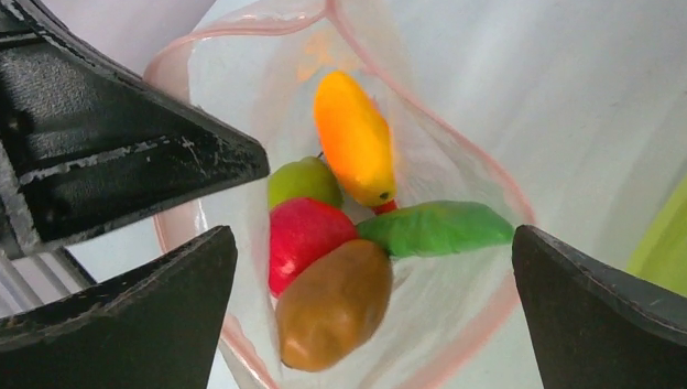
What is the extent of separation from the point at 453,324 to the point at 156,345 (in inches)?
12.56

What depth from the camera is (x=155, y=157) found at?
0.542 feet

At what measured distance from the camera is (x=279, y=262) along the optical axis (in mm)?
315

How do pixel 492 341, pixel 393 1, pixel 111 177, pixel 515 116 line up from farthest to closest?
pixel 393 1 > pixel 515 116 > pixel 492 341 > pixel 111 177

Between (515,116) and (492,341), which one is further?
(515,116)

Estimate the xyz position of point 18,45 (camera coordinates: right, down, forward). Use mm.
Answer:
(-92, -42, 138)

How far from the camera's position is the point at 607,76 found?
399mm

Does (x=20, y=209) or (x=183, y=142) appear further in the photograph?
(x=183, y=142)

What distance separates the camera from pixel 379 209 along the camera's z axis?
1.222 feet

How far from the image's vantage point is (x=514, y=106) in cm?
42.1

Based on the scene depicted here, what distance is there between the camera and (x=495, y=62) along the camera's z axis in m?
0.441

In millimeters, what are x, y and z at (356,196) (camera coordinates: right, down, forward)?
(10, 2, 371)

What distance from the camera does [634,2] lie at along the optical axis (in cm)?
41.0

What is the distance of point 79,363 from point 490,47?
1.473 feet

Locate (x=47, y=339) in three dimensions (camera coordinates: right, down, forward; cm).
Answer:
(-4.0, 2.0, 6.8)

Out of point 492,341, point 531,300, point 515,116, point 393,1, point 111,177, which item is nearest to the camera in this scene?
point 531,300

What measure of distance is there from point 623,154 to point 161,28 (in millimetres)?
567

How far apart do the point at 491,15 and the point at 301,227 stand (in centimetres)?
30.1

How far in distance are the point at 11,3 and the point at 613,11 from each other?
0.457 meters

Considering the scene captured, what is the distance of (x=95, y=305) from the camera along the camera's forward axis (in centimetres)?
8.8

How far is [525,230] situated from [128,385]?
0.105 metres

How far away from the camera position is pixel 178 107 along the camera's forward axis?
165 millimetres

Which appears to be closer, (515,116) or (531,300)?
(531,300)
